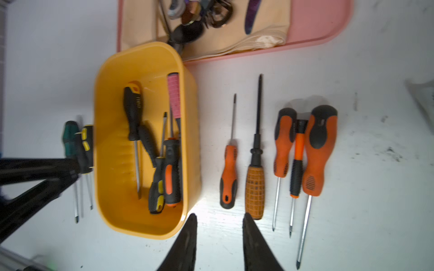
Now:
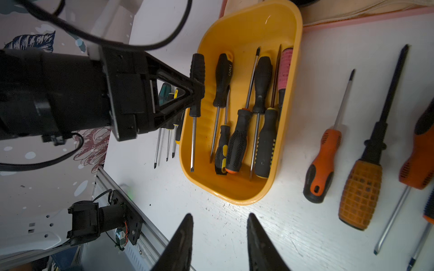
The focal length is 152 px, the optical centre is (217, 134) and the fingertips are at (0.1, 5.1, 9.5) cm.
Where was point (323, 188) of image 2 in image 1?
[231, 195]
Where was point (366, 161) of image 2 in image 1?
[252, 166]
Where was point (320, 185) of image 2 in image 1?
[228, 194]
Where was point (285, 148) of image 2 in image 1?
[202, 166]
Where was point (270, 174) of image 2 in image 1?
[184, 196]
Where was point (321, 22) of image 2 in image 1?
[204, 57]
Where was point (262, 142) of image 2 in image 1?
[180, 169]
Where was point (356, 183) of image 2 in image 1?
[249, 185]
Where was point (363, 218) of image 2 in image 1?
[258, 210]
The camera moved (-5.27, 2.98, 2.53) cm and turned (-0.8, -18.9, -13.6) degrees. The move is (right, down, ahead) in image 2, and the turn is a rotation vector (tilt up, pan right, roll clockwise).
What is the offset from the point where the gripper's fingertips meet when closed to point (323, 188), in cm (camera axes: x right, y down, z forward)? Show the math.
In image 1: (231, 195)
Lens distortion: small
Corrected for the turn = (231, 195) rotated by (0.8, 18.9, 13.6) degrees = (268, 205)
Parallax in x = 268 − 323 = -55 px
Pixels from centre = 268 − 217 = 51 px
Depth = (focal length × move right − pixels from centre × move ahead) / parallax = (152 × (-5.27) − 51 × 2.53) / (-55) = (-801.04 − 129.03) / (-55) = -930.07 / (-55) = 16.9 cm
Right of the camera ≈ 11.9 cm
Down from the camera ≈ 5.6 cm
From the fingertips = (right, down, depth) − fingertips = (11.9, 5.6, 16.9) − (0.1, 5.1, 9.5) = (11.8, 0.5, 7.4) cm
Would closing now pinch that exact spot? no
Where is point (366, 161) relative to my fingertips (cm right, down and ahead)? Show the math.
In image 1: (252, 166)
Lens distortion: small
Corrected for the turn = (252, 166) rotated by (0.8, 18.9, 13.6) degrees = (301, 183)
Parallax in x = 301 − 366 = -65 px
Pixels from centre = 301 − 217 = 84 px
Depth = (focal length × move right − pixels from centre × move ahead) / parallax = (152 × (-5.27) − 84 × 2.53) / (-65) = (-801.04 − 212.52) / (-65) = -1013.56 / (-65) = 15.6 cm
Right of the camera ≈ 15.3 cm
Down from the camera ≈ 2.6 cm
From the fingertips = (right, down, depth) − fingertips = (15.3, 2.6, 15.6) − (0.1, 5.1, 9.5) = (15.2, -2.5, 6.1) cm
Would closing now pinch that exact spot? no
